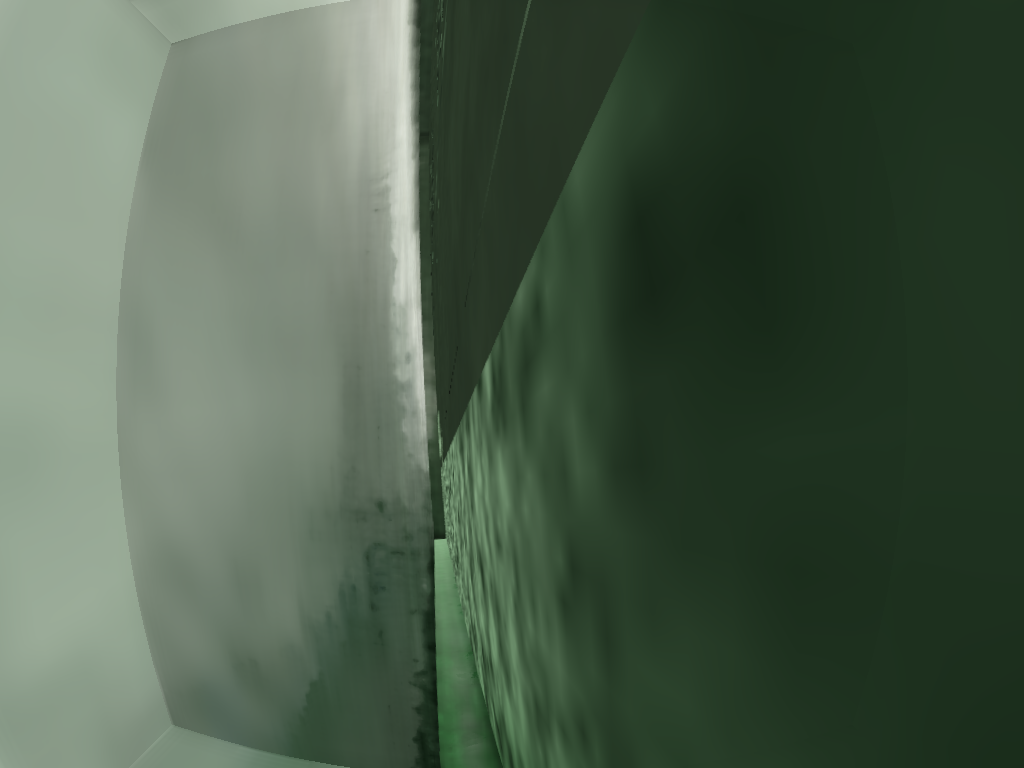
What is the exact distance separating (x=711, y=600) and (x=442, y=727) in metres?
1.86

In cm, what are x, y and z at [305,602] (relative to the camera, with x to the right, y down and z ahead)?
(-11.3, 12.0, 24.3)

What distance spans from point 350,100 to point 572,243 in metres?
0.29

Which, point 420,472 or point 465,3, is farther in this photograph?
point 420,472

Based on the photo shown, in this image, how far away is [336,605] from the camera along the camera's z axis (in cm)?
31.8

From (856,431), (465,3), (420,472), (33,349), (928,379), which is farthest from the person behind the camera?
(420,472)

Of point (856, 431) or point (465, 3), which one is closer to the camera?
point (856, 431)

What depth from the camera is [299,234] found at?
0.28m

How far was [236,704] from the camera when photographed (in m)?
0.13

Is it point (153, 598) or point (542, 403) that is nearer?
point (153, 598)

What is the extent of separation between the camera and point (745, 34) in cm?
15.0

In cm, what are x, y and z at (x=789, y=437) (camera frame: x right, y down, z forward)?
(9.8, 1.9, 15.9)

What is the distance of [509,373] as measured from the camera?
2.497ft

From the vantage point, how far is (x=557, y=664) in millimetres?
524

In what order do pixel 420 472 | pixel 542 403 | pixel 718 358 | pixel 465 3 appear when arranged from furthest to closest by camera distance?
pixel 420 472
pixel 465 3
pixel 542 403
pixel 718 358

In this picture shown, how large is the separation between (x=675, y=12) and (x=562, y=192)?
9.11 inches

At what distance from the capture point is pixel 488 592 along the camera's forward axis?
1.31m

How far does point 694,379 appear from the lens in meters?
0.23

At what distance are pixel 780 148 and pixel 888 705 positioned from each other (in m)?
0.19

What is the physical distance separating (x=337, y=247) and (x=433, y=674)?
1.90 meters

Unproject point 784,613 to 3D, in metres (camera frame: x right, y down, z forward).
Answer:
(0.102, 0.086, 0.156)

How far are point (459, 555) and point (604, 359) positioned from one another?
3004 mm

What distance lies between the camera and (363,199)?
0.60 metres
